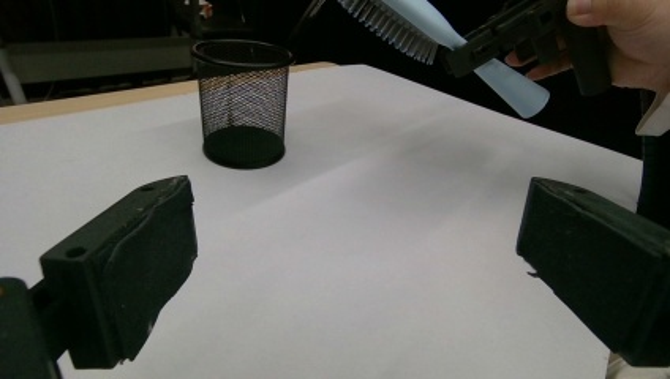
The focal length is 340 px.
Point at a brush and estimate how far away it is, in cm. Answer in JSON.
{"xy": [405, 21], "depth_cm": 29.2}
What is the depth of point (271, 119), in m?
0.314
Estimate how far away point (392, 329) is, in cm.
20.8
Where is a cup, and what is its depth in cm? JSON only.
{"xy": [240, 67], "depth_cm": 27.0}
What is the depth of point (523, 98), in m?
0.310
